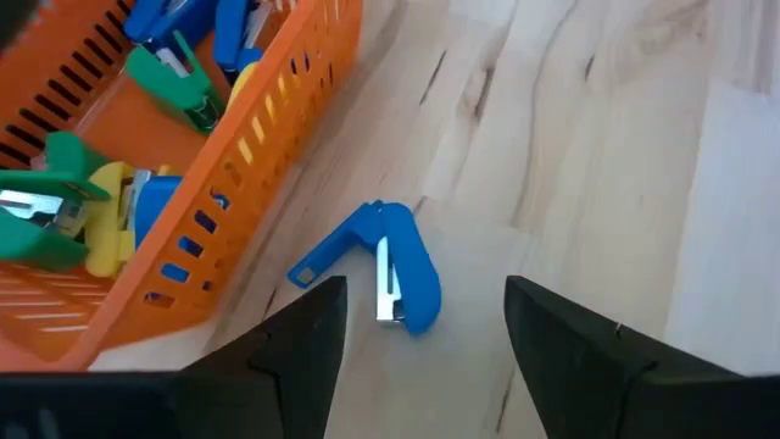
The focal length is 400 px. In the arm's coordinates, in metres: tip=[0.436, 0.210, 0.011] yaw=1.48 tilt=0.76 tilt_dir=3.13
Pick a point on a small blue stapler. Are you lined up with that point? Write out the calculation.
Small blue stapler: pixel (393, 264)
Going straight down, the gripper lands at: (429, 294)
Offset right in the picture ≈ -0.011 m
Offset up in the picture ≈ 0.009 m
Picture right, in the arm's axes = (cos(yaw), sin(yaw)) = (cos(1.48), sin(1.48)) = (0.091, 0.996)
Picture up, in the arm's axes = (-sin(yaw), cos(yaw)) = (-0.996, 0.091)
Move = offset right × picture right + offset up × picture up = -0.011 × (0.091, 0.996) + 0.009 × (-0.996, 0.091) = (-0.010, -0.010) m
Goal = tip + move = (0.436, 0.210) + (-0.010, -0.010) = (0.426, 0.200) m
Length of the move = √((-0.010)² + (-0.010)²) = 0.014 m
Lined up (within 0.02 m)? 0.014 < 0.02, so yes
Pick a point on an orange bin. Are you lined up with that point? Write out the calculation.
Orange bin: pixel (274, 134)
Going straight down, the gripper lands at: (429, 294)
Offset right in the picture ≈ -0.044 m
Offset up in the picture ≈ 0.045 m
Picture right, in the arm's axes = (cos(yaw), sin(yaw)) = (cos(1.48), sin(1.48)) = (0.091, 0.996)
Picture up, in the arm's axes = (-sin(yaw), cos(yaw)) = (-0.996, 0.091)
Move = offset right × picture right + offset up × picture up = -0.044 × (0.091, 0.996) + 0.045 × (-0.996, 0.091) = (-0.049, -0.040) m
Goal = tip + move = (0.436, 0.210) + (-0.049, -0.040) = (0.387, 0.170) m
Length of the move = √((-0.049)² + (-0.040)²) = 0.063 m
Lined up (within 0.02 m)? 0.063 ≥ 0.02, so no
